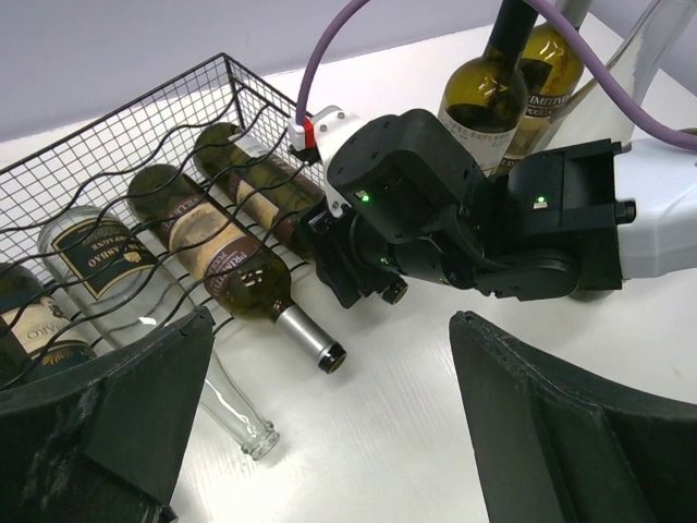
nearer item, the point at (604, 211) vs the point at (576, 120): The point at (604, 211).
nearer item, the point at (441, 92) vs the point at (636, 254): The point at (636, 254).
nearer item, the point at (504, 479) vs the point at (398, 104): The point at (504, 479).
depth to the point at (512, 27): 31 cm.
